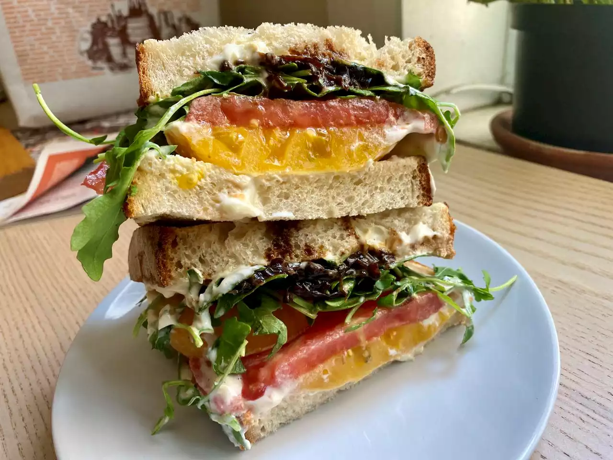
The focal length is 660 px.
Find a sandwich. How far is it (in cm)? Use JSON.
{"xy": [280, 214], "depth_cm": 22.3}
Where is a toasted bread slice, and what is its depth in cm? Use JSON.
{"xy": [282, 242], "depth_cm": 23.1}
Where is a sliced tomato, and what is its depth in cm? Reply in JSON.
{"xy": [302, 111], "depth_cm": 22.4}
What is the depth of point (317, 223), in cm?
23.7
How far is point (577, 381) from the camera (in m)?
0.223
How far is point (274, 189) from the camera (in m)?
0.221
